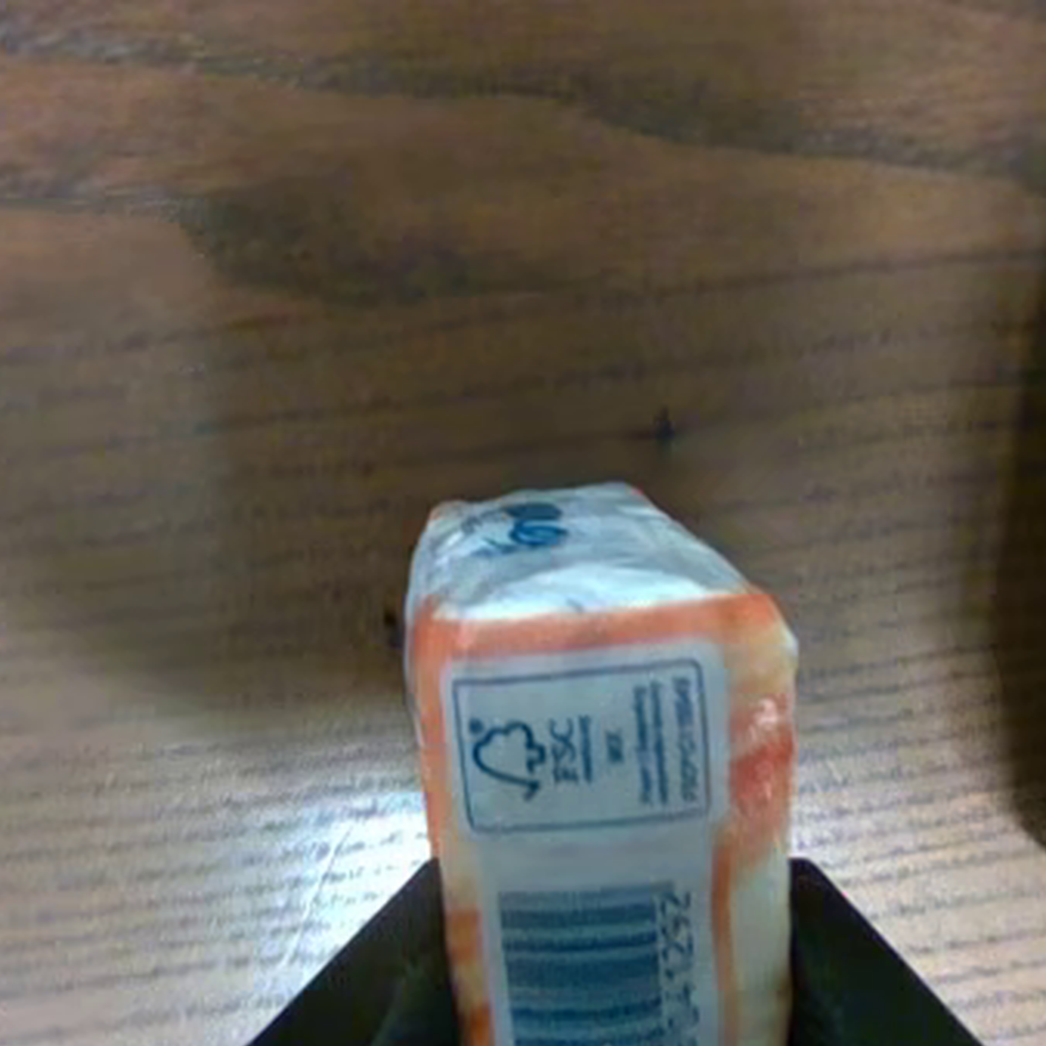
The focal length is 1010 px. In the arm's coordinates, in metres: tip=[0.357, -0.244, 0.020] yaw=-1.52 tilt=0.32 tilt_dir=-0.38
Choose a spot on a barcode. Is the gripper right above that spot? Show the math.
Barcode: at (595, 942)
Where the gripper would land: (598, 913)
Offset right in the image ≈ -0.004 m
Offset up in the image ≈ 0.012 m, ignoring height (the point only appears below the landing spot because of the viewpoint)
Image right, in the arm's axes = (cos(yaw), sin(yaw)) = (cos(-1.52), sin(-1.52)) = (0.051, -0.999)
Image up, in the arm's axes = (-sin(yaw), cos(yaw)) = (0.999, 0.051)
Move = offset right · image right + offset up · image up = -0.004 · (0.051, -0.999) + 0.012 · (0.999, 0.051) = (0.012, 0.005) m
Goal = tip + move = (0.357, -0.244) + (0.012, 0.005) = (0.369, -0.239) m
Length of the move = √(0.012² + 0.005²) = 0.013 m
Lined up (within 0.02 m)? 0.013 < 0.02, so yes
